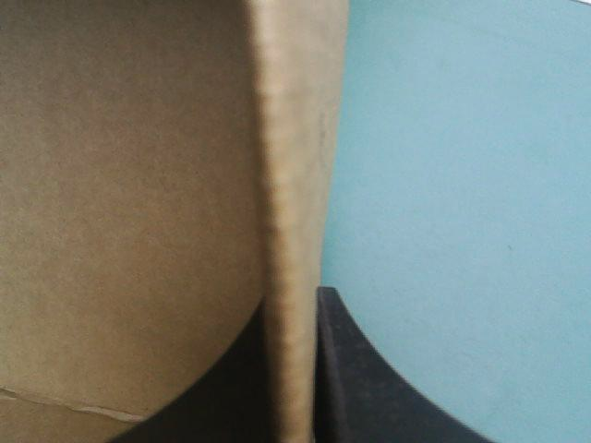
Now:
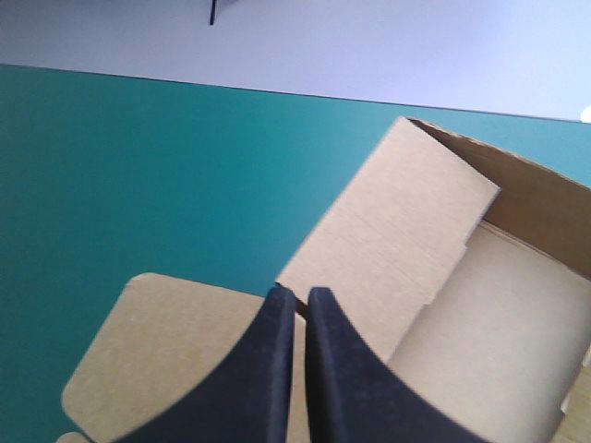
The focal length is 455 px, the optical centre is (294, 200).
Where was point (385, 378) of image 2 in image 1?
on the gripper
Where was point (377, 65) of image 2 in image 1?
out of view
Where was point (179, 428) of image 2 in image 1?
on the gripper
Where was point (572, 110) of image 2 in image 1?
out of view
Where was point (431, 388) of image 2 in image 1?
out of view
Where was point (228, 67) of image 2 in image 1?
out of view
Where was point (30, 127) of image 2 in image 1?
out of view
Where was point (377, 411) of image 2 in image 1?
on the gripper
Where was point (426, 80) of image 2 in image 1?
out of view
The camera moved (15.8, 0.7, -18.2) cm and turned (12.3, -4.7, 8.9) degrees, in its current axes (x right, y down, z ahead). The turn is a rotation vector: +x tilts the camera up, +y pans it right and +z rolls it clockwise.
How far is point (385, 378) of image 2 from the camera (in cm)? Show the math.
Same point in image 1: it moves with the camera, so can't triangulate
Depth ≈ 7.8 cm
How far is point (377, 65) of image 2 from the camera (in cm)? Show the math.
Same point in image 1: out of view, so can't triangulate
Depth ≈ 58.6 cm
